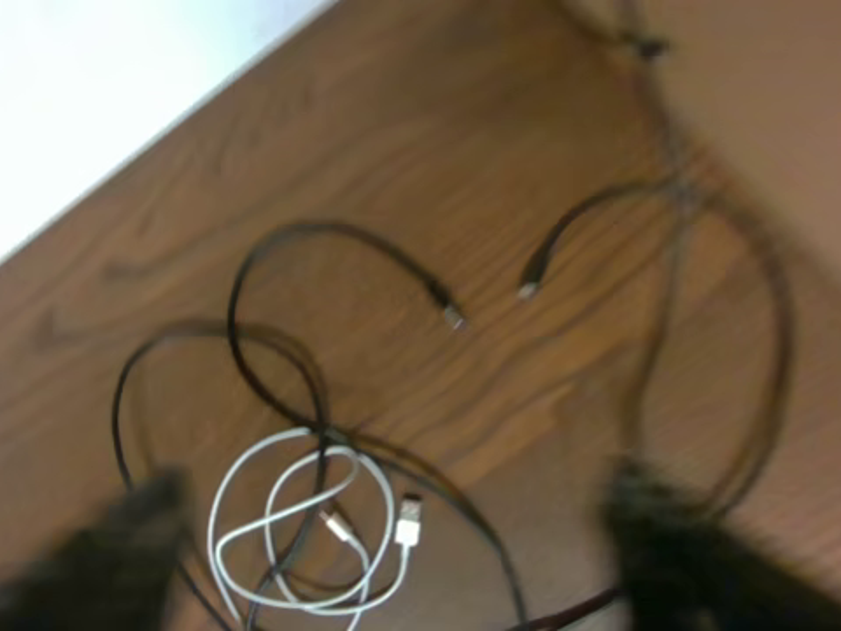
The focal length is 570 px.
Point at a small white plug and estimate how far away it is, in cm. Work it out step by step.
Location: (407, 535)
Edge pixels: (406, 545), (410, 496)
Apparent span = √((410 − 406)² + (545 − 496)²) = 49 px
Physical span ≈ 3.0 cm
Distance from the camera = focal length × physical span ÷ apparent span = 570 × 3.0 ÷ 49 = 34.9 cm
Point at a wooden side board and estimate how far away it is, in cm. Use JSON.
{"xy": [437, 116], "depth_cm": 40.4}
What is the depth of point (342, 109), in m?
0.423
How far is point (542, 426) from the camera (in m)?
0.351
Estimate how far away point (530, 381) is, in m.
0.358
